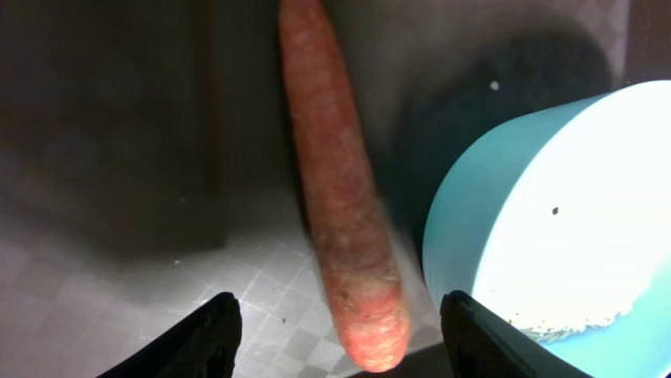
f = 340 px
Relative to the camera, the point at (525, 103) sits at a depth of 5.5 in.
Of the point at (439, 84) and the point at (28, 257), the more distant from the viewpoint is the point at (439, 84).
The segment joining the point at (424, 175) and the point at (439, 84) has a length of 1.4 in.
The distance from the point at (28, 257) to the point at (525, 103) is 7.1 in.
Straight-line distance, the point at (266, 111) to the point at (428, 134): 2.4 in.
